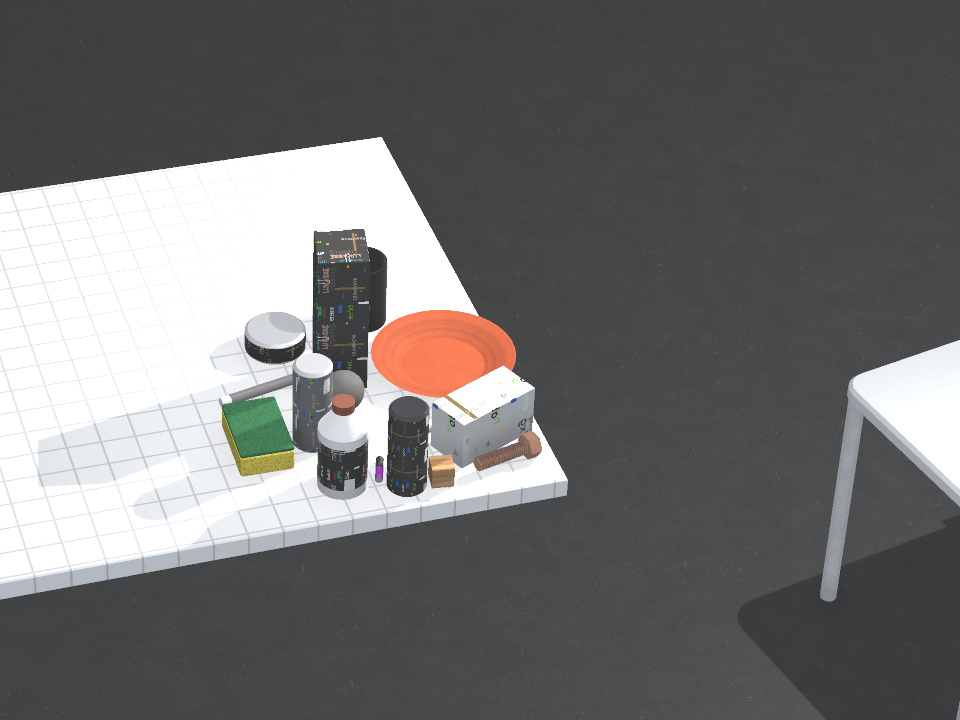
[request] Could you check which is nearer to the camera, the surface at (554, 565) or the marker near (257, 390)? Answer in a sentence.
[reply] Weighing the surface at (554, 565) against the marker near (257, 390) for camera distance, the nearer is the marker near (257, 390).
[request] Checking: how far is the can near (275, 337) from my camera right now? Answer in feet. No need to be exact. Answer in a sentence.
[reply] The estimated depth of the can near (275, 337) from the camera is 14 ft.
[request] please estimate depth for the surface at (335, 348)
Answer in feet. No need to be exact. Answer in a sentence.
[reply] The distance between the lens and the surface at (335, 348) is 13 ft.
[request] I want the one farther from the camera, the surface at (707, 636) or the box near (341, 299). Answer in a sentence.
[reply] Checking the surface at (707, 636) against the box near (341, 299), the farther from the camera turns out to be the surface at (707, 636).
